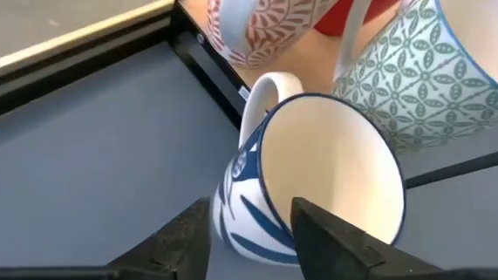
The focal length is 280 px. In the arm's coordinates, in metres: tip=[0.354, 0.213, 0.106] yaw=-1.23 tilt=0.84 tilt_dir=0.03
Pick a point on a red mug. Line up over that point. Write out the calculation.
Red mug: at (330, 25)
Spot straight below the gripper: (192, 247)
Gap right in the picture ≈ 0.101 m
Gap up in the picture ≈ 0.187 m
Picture right, in the arm's axes = (cos(yaw), sin(yaw)) = (cos(-1.23), sin(-1.23)) = (0.334, -0.942)
Picture up, in the arm's axes = (-sin(yaw), cos(yaw)) = (0.942, 0.334)
Move = gap right · picture right + gap up · picture up = 0.101 · (0.334, -0.942) + 0.187 · (0.942, 0.334) = (0.210, -0.033) m
New position = tip + move = (0.354, 0.213) + (0.210, -0.033) = (0.564, 0.180) m
Length of the move = √(0.210² + (-0.033)²) = 0.213 m
Lined up before the move (within 0.02 m)? 0.213 ≥ 0.02, so no
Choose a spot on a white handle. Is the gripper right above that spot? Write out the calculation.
White handle: at (281, 81)
Spot straight below the gripper: (192, 247)
Gap right in the picture ≈ 0.023 m
Gap up in the picture ≈ 0.074 m
Picture right, in the arm's axes = (cos(yaw), sin(yaw)) = (cos(-1.23), sin(-1.23)) = (0.334, -0.942)
Picture up, in the arm's axes = (-sin(yaw), cos(yaw)) = (0.942, 0.334)
Move = gap right · picture right + gap up · picture up = 0.023 · (0.334, -0.942) + 0.074 · (0.942, 0.334) = (0.077, 0.003) m
New position = tip + move = (0.354, 0.213) + (0.077, 0.003) = (0.431, 0.216) m
Length of the move = √(0.077² + 0.003²) = 0.077 m
Lined up (within 0.02 m)? 0.077 ≥ 0.02, so no
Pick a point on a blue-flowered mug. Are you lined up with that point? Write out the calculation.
Blue-flowered mug: at (314, 155)
Spot straight below the gripper: (192, 247)
Gap right in the picture ≈ 0.035 m
Gap up in the picture ≈ 0.031 m
Picture right, in the arm's axes = (cos(yaw), sin(yaw)) = (cos(-1.23), sin(-1.23)) = (0.334, -0.942)
Picture up, in the arm's axes = (-sin(yaw), cos(yaw)) = (0.942, 0.334)
Move = gap right · picture right + gap up · picture up = 0.035 · (0.334, -0.942) + 0.031 · (0.942, 0.334) = (0.041, -0.023) m
New position = tip + move = (0.354, 0.213) + (0.041, -0.023) = (0.395, 0.190) m
Length of the move = √(0.041² + (-0.023)²) = 0.047 m
Lined up (within 0.02 m)? 0.047 ≥ 0.02, so no
